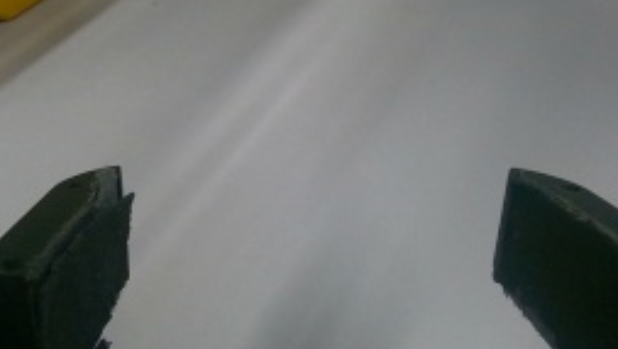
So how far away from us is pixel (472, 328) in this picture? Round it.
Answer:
~8in
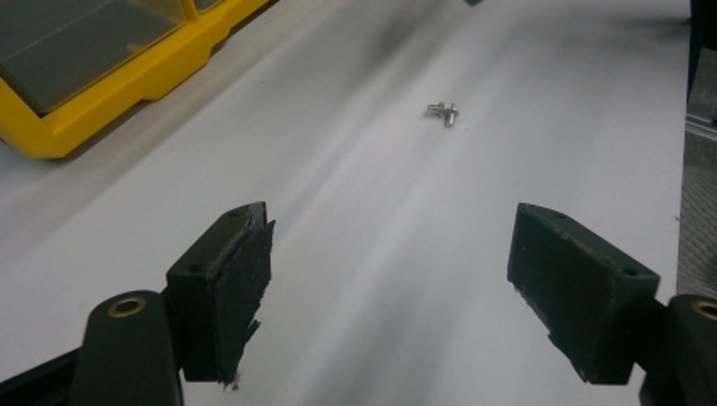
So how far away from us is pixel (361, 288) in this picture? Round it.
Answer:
~7in
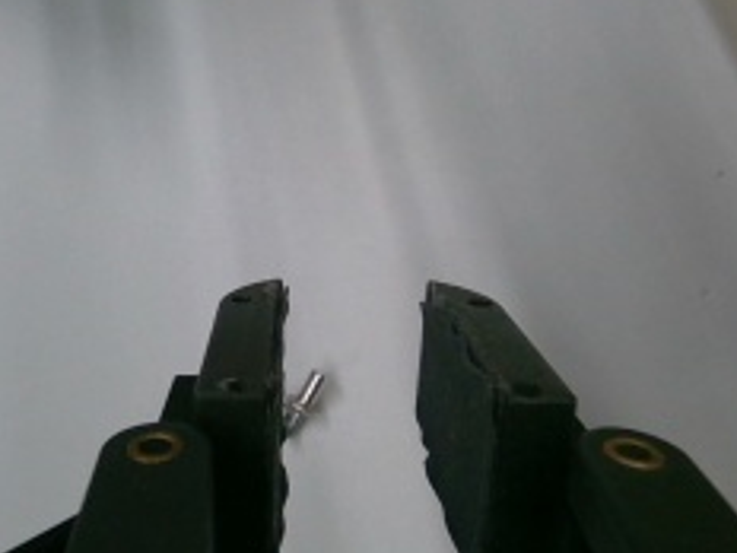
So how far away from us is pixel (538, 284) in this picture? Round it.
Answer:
~7in
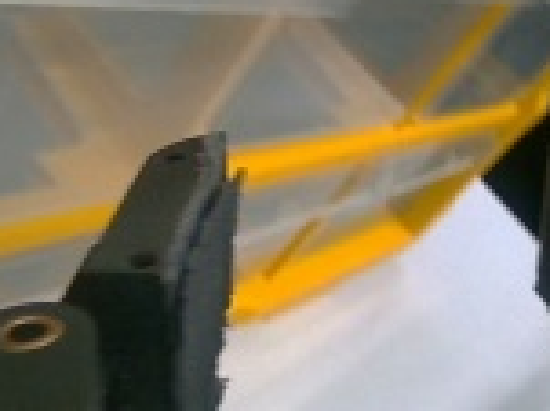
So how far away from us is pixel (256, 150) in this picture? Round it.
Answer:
~9in
